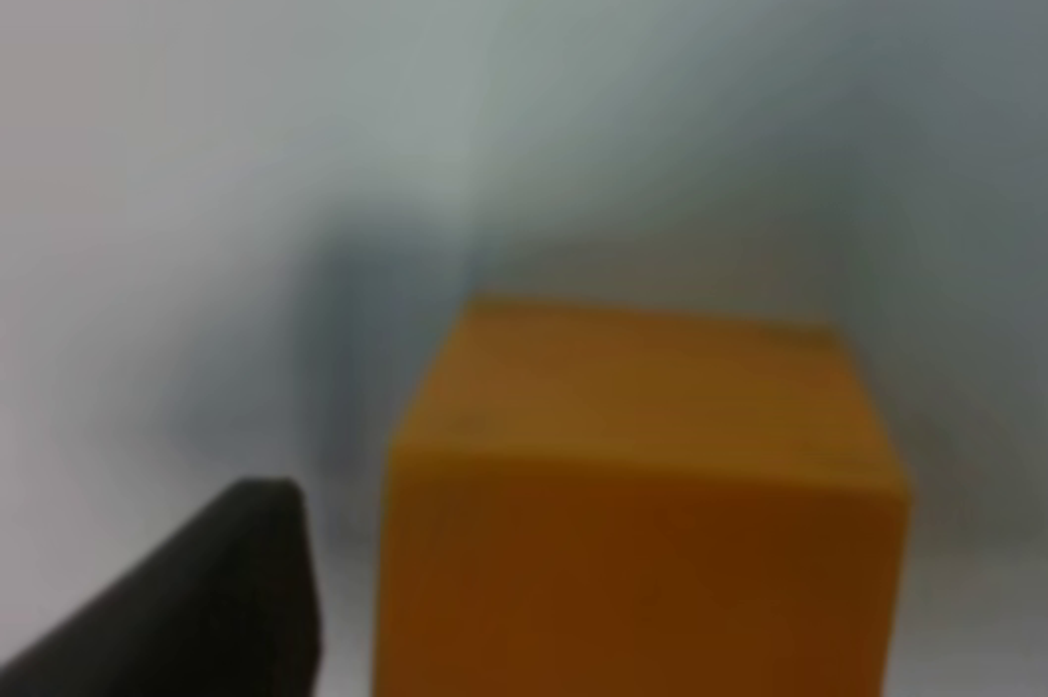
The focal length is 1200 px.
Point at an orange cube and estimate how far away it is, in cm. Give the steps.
Location: (644, 499)
Opposite edges: (385, 498), (908, 498)
Apparent size = 908 - 385 = 523 px
Real size: about 4.0 cm
Distance from the camera = focal length * real size / apparent size = 1200 * 4.0 / 523 = 9.2 cm
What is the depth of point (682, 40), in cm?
12.4
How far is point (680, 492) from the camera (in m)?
0.092
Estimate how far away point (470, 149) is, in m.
0.126
